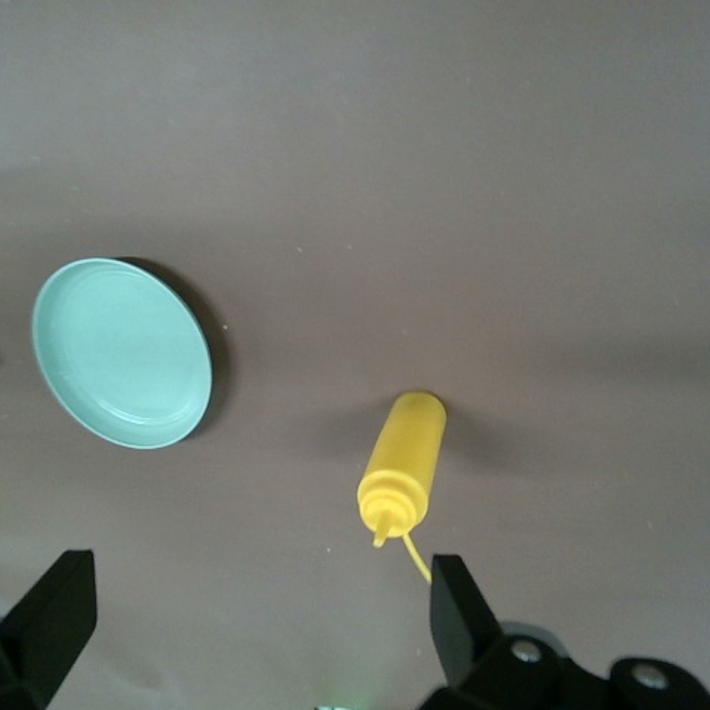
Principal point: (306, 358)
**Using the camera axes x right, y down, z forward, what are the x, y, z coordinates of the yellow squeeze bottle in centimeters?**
[6.2, 7.7, 38.1]

